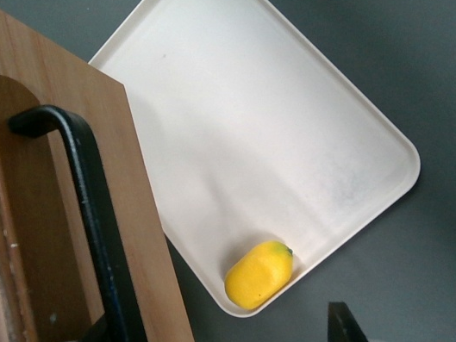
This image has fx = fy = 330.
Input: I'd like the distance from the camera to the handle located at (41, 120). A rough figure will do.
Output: About 13 cm.
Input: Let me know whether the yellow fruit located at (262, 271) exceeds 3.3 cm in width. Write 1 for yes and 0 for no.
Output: 1
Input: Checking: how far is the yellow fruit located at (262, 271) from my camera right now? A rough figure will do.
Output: About 33 cm.
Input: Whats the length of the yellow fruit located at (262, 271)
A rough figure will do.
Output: About 8 cm.
